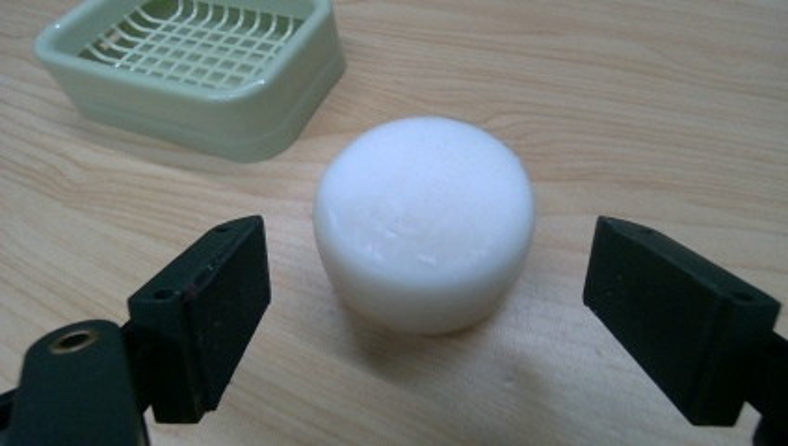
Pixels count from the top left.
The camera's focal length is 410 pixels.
Pretend the robot grabs the round white soap bar and brings it to the green slatted soap dish at column 209, row 75. Does the gripper carry it left or right in the frame?
left

Which way does the round white soap bar need to move relative to the camera to reach the green slatted soap dish at column 209, row 75, farther or closer?
farther

Up or down: where is the green slatted soap dish at column 209, row 75 in the image relative to the round white soap bar?
up

Compared with 15cm, is the round white soap bar wider? (yes/no)
no

